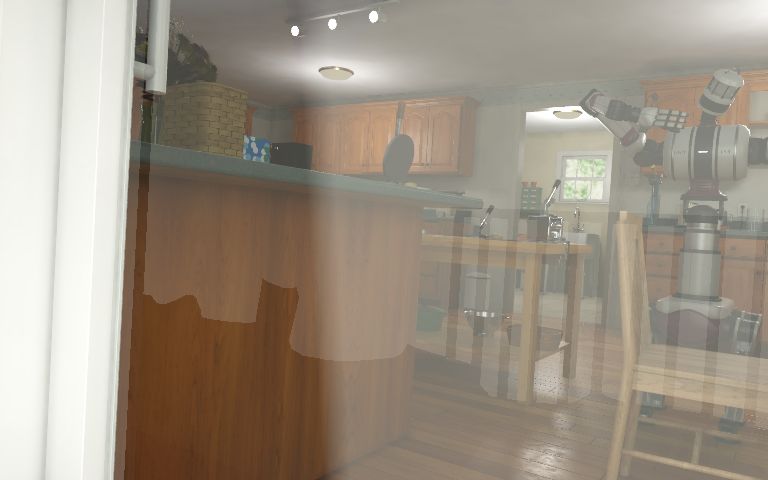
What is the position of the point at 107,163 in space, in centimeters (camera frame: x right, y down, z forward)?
(-27.7, -7.7, 59.9)

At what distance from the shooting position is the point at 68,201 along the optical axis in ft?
2.024

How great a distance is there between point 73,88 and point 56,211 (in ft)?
0.425

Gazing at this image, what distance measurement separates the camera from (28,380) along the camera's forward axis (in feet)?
2.027

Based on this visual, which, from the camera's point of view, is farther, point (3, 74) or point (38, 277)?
point (38, 277)

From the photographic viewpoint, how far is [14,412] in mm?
608

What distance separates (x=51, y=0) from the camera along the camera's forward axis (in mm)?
613

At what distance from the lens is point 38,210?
61.6cm

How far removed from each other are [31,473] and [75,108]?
383 millimetres

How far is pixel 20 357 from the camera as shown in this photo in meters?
0.610

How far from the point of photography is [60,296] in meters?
0.623

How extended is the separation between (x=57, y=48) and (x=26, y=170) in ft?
0.433

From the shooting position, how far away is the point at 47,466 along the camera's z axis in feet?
2.076

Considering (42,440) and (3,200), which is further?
(42,440)

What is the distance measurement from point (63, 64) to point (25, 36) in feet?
0.139

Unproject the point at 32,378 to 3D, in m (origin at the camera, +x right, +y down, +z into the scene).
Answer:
(-0.365, 0.144, 0.621)

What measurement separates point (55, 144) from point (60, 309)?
0.566ft

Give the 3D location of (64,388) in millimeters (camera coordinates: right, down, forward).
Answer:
(-330, 153, 616)

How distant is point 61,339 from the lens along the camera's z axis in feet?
2.037

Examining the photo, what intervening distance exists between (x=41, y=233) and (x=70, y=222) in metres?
0.035
